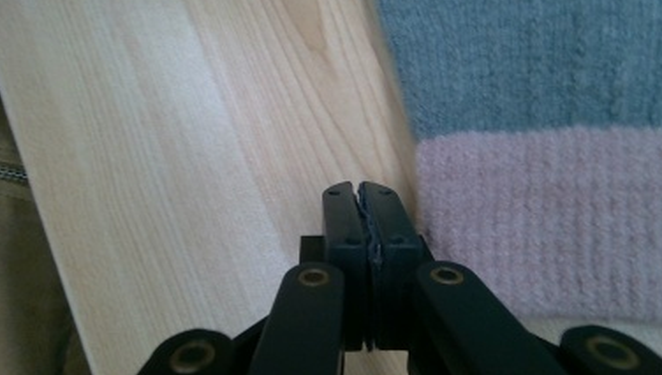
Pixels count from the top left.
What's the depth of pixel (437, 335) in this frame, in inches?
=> It's roughly 2.1 in from the lens.
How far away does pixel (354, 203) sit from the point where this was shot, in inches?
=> I'd estimate 3.4 in.
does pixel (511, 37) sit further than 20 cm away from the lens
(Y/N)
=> N
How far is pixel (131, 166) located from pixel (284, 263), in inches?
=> Estimated: 2.7 in.
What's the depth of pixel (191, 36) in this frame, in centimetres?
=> Looks like 14.0 cm.
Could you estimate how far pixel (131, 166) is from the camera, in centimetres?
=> Around 13.9 cm.
